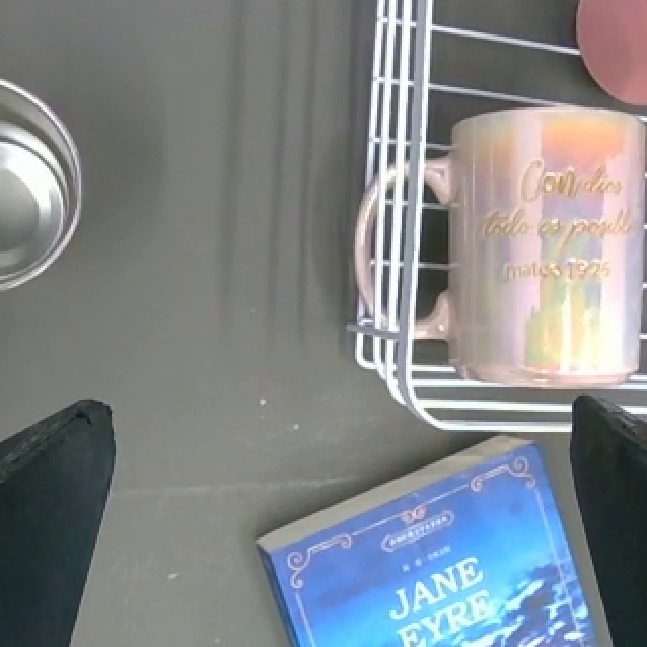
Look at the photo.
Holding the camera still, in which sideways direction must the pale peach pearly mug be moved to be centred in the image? left
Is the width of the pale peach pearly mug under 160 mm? yes
